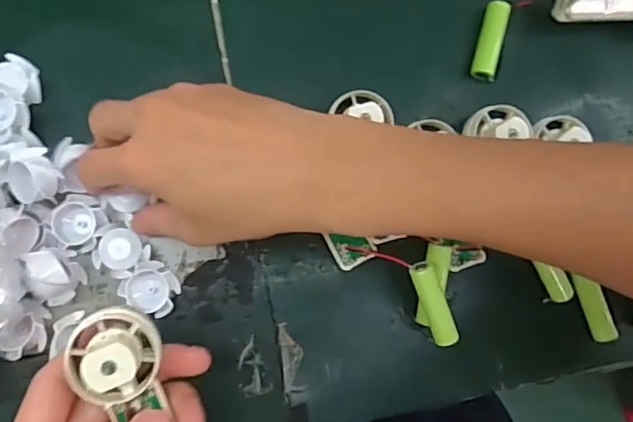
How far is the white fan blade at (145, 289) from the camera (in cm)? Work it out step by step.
Edges: (120, 280), (173, 306)
True size ≈ 3.4 cm
Size in the image = √((173 − 120)² + (306 − 280)²) = 59 px
Focal length ≈ 570 px
Distance = focal length × true size ÷ size in the image = 570 × 3.4 ÷ 59 = 32.8 cm
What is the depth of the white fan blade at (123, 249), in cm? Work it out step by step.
Edges: (101, 235), (140, 261)
True size ≈ 2.8 cm
Size in the image = √((140 − 101)² + (261 − 235)²) = 47 px
Distance = focal length × true size ÷ size in the image = 570 × 2.8 ÷ 47 = 34.0 cm
